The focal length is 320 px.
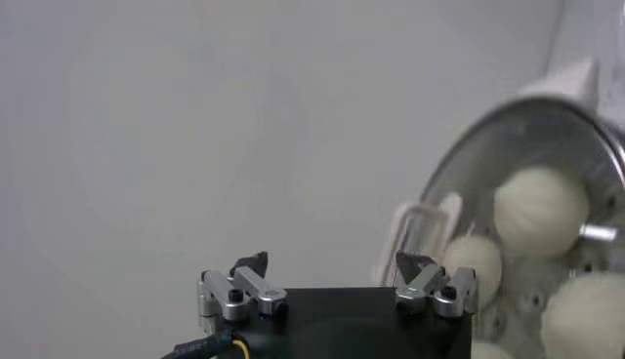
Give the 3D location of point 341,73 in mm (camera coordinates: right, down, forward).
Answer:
(46, -194, 572)

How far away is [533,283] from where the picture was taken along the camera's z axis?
0.903 feet

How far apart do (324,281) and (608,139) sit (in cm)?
44.2

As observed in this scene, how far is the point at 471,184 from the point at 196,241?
445 mm

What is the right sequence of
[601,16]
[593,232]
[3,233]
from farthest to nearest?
[3,233]
[601,16]
[593,232]

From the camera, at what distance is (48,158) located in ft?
1.756

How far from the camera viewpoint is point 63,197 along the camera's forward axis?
540mm

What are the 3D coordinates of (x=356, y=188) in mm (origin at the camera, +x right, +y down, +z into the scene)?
(74, 11, 576)

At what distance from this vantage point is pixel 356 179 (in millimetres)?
576

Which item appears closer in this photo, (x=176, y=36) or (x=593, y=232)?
(x=593, y=232)

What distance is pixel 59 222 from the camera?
1.772ft

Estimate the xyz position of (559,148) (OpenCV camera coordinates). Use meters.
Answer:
(0.214, -0.030, 0.279)

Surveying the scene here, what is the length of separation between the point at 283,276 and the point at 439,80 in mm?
451

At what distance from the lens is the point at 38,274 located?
53.7 cm

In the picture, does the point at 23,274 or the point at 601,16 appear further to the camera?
the point at 23,274

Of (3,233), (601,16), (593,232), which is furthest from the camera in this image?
(3,233)

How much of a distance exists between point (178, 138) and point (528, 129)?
50.8 centimetres

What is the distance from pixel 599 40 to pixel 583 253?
411 mm

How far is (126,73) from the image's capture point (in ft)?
1.787

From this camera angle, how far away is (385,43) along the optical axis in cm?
57.6

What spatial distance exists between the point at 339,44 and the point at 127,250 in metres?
0.518

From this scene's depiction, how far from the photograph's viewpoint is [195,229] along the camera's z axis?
0.560m
